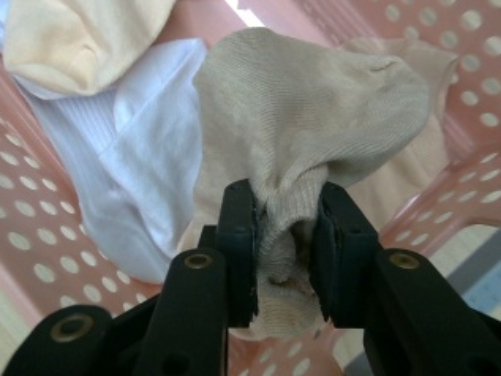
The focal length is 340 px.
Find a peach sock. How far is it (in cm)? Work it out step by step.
Pixel: (78, 35)
Opposite edges: (3, 46), (147, 46)
Span in the image = 147 − 3 = 144 px
Real span ≈ 7.0 cm
Distance from the camera = focal length × real span / span in the image = 340 × 7.0 / 144 = 16.5 cm
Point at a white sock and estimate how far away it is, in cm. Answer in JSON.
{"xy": [131, 155], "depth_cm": 15.9}
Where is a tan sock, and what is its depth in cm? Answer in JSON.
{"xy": [313, 108], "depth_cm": 11.5}
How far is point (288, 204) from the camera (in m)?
0.09
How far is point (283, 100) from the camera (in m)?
0.11
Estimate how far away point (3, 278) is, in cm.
11.0
